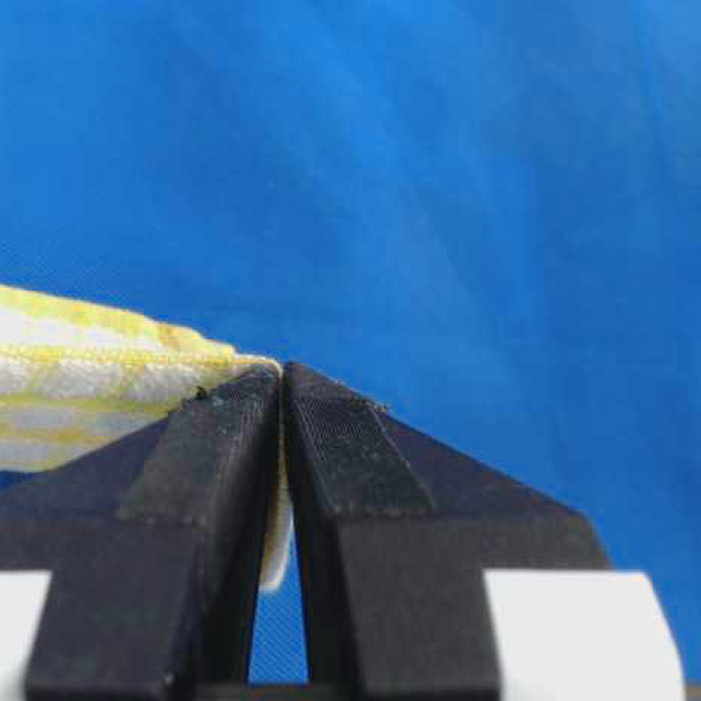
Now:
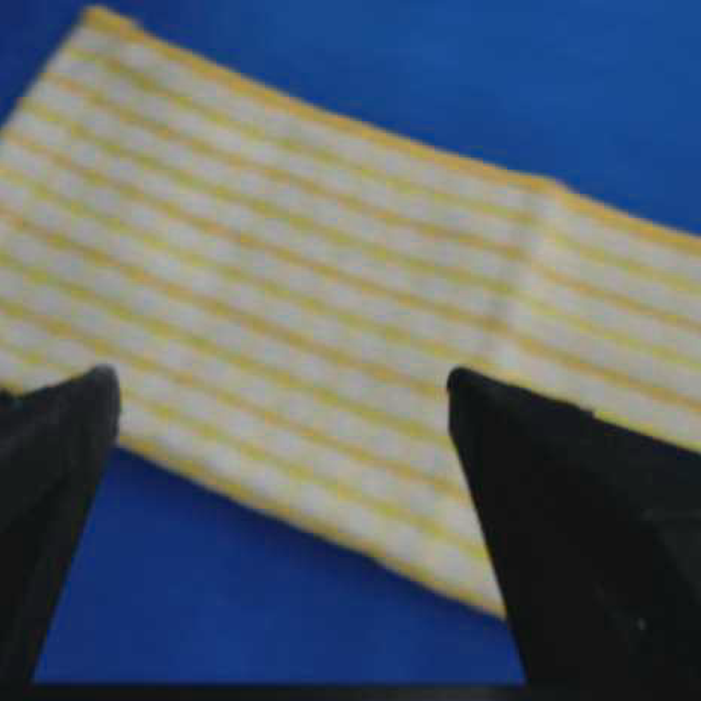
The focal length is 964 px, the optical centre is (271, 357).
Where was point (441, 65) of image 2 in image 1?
out of view
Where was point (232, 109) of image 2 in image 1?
out of view
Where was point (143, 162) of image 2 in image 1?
out of view
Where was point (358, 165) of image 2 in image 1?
out of view
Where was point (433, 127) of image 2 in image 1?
out of view
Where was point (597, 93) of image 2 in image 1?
out of view
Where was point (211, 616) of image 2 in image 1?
out of view
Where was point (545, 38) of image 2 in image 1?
out of view
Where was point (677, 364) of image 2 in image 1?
out of view
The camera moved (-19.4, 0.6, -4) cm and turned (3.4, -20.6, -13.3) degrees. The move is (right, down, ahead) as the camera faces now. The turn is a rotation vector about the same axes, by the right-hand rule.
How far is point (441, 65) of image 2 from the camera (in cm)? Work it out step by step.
Same point in image 1: out of view, so can't triangulate
Depth ≈ 34.6 cm
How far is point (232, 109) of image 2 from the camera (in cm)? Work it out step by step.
Same point in image 1: out of view, so can't triangulate
Depth ≈ 33.2 cm
